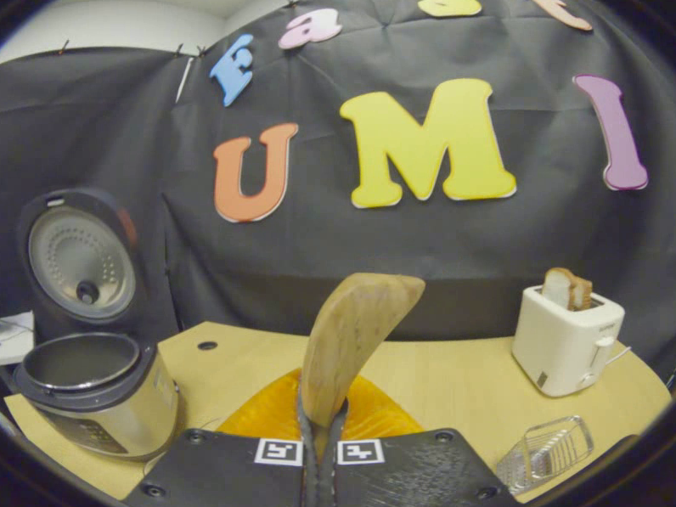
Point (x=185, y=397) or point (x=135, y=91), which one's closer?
Point (x=185, y=397)

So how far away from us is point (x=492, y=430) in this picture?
26.2 cm

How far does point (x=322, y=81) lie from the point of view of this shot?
64.9 cm

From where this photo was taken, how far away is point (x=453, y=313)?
57.5 cm

